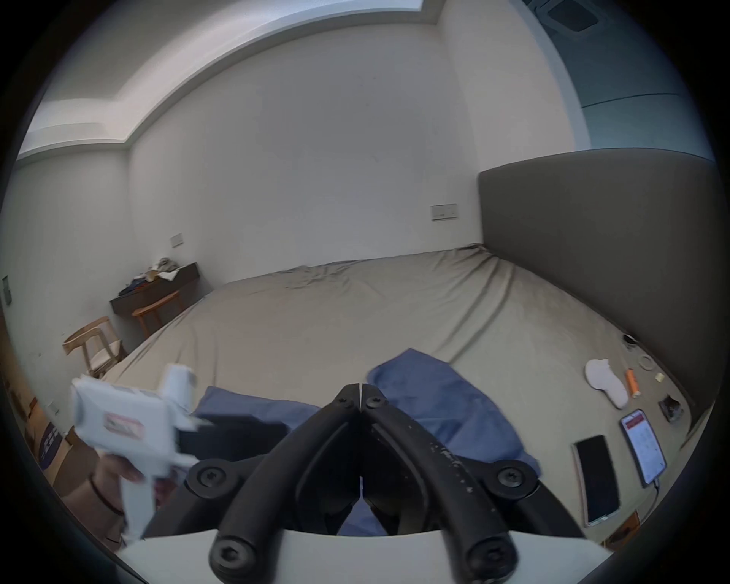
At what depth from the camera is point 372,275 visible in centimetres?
108.6

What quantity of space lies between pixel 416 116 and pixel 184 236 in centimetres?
203.5

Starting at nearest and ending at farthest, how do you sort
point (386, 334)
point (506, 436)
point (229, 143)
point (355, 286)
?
point (506, 436) → point (386, 334) → point (355, 286) → point (229, 143)

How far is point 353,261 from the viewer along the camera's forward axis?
4.699 feet

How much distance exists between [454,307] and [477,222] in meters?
0.935

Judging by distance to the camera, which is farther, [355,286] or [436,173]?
[436,173]

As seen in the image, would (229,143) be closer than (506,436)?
No

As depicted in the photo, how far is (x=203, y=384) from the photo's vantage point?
45.1 cm

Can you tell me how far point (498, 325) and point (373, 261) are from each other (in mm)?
918

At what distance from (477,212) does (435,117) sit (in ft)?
2.264

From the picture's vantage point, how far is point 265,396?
0.414 meters

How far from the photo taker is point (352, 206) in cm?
130.3

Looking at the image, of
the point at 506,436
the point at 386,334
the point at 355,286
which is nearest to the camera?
the point at 506,436

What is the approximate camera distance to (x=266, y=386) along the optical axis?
17.60 inches

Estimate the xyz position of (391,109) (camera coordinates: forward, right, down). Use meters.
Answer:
(1.038, 0.163, -1.155)

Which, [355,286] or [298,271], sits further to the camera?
[298,271]

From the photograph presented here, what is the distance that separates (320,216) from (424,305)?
37.93 inches

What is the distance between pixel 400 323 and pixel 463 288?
322 mm

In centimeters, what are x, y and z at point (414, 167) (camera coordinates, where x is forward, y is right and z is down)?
(118.3, 30.6, -77.6)

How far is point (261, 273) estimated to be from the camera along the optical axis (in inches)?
59.66

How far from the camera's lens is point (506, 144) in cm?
78.3

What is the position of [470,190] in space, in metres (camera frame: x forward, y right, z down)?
(1.201, 0.683, -0.665)

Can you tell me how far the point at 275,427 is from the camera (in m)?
0.193
